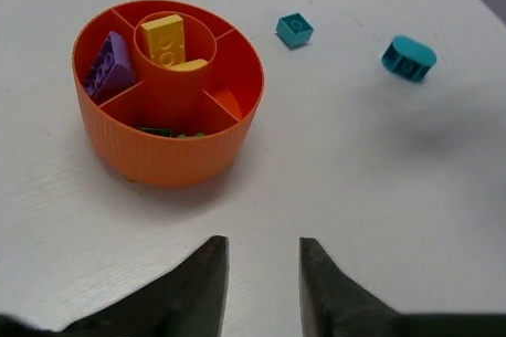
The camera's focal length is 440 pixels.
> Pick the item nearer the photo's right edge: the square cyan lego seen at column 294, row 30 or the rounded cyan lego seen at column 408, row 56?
the rounded cyan lego
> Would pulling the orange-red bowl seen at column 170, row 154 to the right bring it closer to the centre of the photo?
yes
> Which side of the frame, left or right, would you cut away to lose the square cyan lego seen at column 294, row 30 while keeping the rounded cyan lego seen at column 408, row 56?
left
